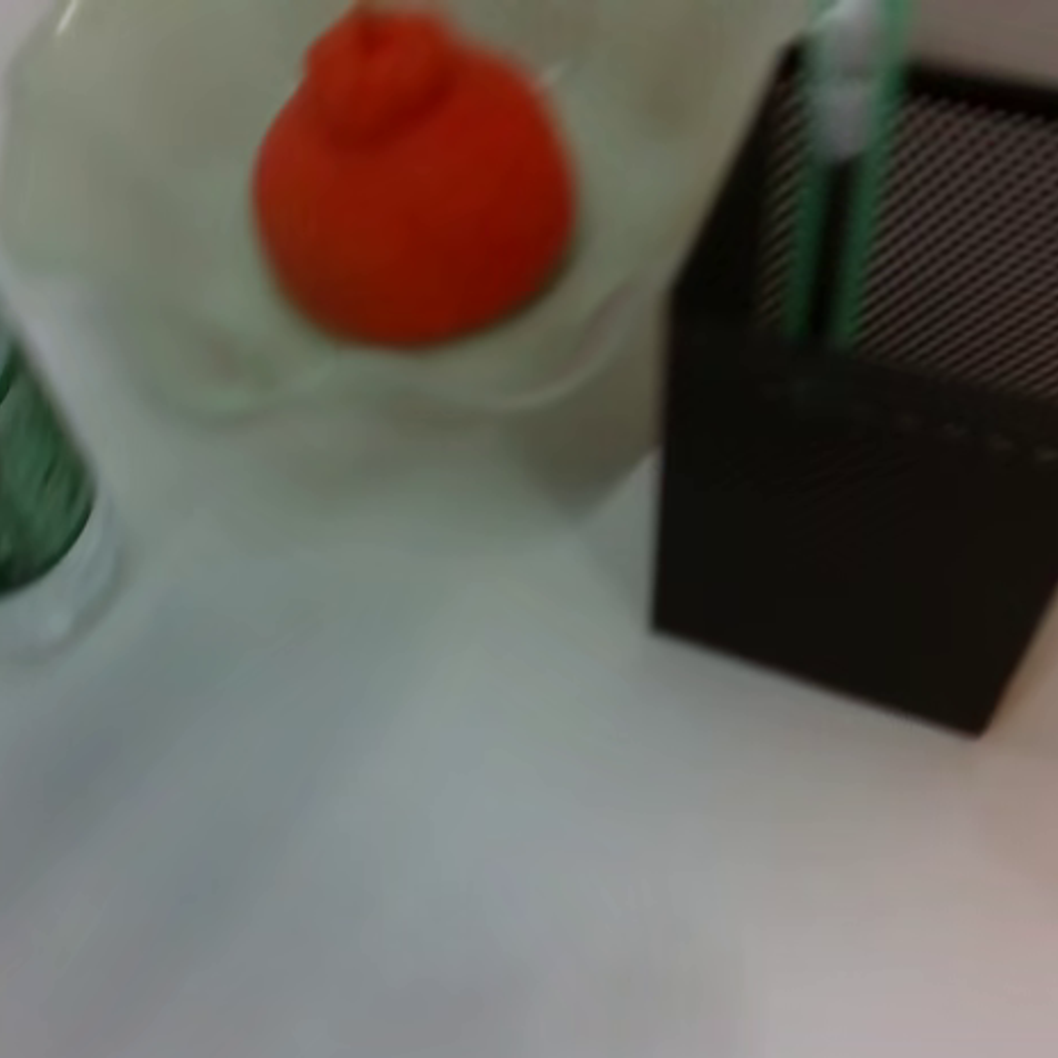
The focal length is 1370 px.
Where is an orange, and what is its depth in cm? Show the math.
Pixel: (406, 185)
Opposite edges: (326, 328), (497, 57)
Span in the image = √((497 - 326)² + (328 - 57)²) = 320 px
Physical span ≈ 7.9 cm
Depth = focal length · physical span / span in the image = 1370 · 7.9 / 320 = 33.8 cm
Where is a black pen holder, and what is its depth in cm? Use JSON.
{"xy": [888, 524], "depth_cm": 24.4}
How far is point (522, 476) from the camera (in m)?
0.341
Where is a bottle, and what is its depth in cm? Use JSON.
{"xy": [30, 488], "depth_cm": 29.6}
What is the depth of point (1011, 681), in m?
0.267
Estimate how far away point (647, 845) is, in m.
0.283
